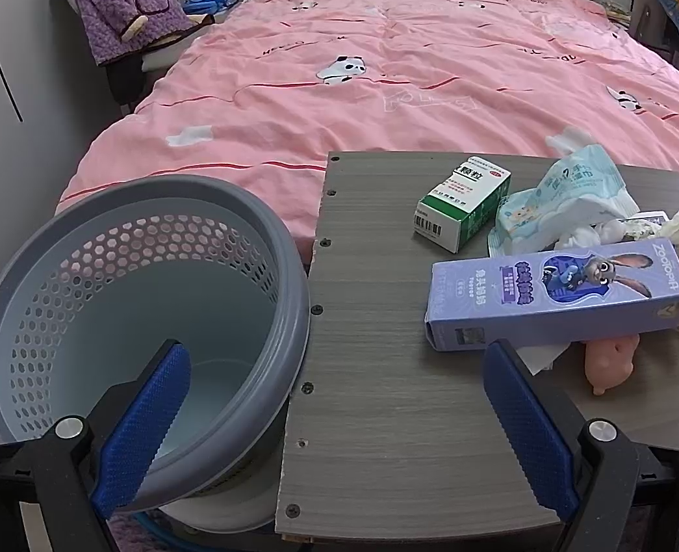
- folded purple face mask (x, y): No folded purple face mask in view.
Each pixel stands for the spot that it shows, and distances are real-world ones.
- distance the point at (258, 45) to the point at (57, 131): 98cm.
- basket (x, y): (140, 324)
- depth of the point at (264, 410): 19cm.
